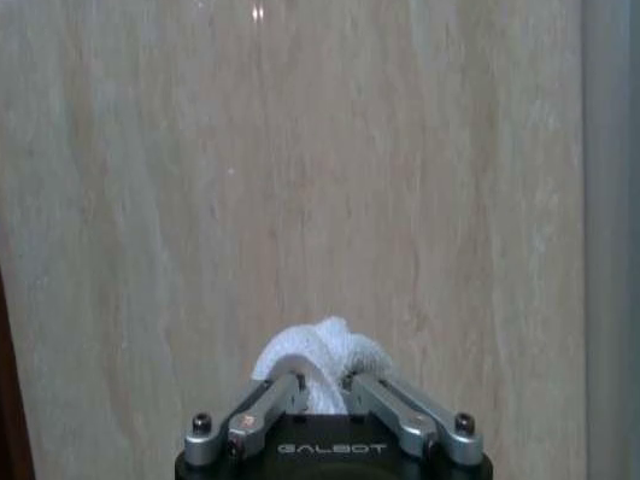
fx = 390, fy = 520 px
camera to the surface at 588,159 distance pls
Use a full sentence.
The estimated depth of the surface at 588,159 from the camera is 12.9 in.

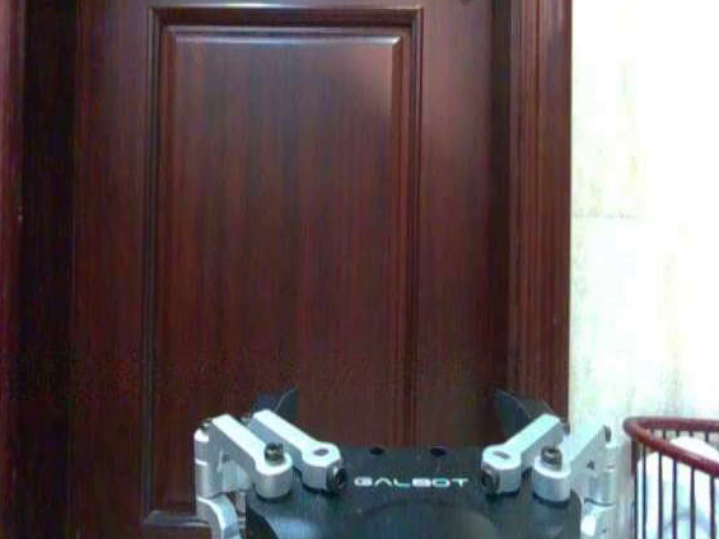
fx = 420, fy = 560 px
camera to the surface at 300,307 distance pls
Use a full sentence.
The estimated depth of the surface at 300,307 from the camera is 26.4 in.

